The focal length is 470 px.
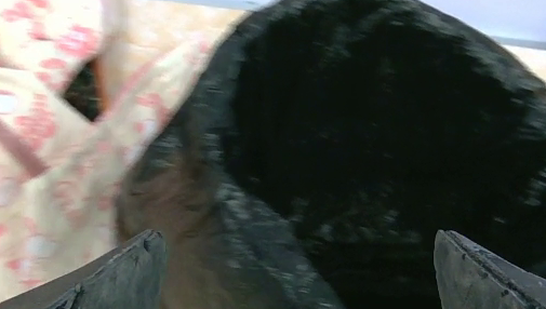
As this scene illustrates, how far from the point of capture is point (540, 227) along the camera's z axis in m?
0.289

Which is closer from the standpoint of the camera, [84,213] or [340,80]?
[340,80]

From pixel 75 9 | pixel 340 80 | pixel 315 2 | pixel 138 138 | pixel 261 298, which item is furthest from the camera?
pixel 75 9

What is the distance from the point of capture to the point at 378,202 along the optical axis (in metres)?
0.413

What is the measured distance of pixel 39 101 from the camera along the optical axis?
0.414 m

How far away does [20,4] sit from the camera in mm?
429

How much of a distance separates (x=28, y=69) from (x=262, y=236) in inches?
12.44

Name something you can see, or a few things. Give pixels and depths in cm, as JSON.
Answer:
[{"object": "bin", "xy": [395, 139], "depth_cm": 39.0}]

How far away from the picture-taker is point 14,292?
14.34 inches

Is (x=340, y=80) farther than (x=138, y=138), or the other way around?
(x=138, y=138)

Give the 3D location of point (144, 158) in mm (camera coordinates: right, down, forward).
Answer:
(-66, 2, 245)

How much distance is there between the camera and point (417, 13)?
30.9cm

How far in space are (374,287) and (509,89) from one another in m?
0.201

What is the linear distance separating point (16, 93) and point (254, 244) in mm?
309

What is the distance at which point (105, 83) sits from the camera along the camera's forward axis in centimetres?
47.9

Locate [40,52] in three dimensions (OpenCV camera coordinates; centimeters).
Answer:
(-20.4, -8.9, 42.6)

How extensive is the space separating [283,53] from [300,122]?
9.1 cm

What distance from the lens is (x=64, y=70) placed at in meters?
0.434
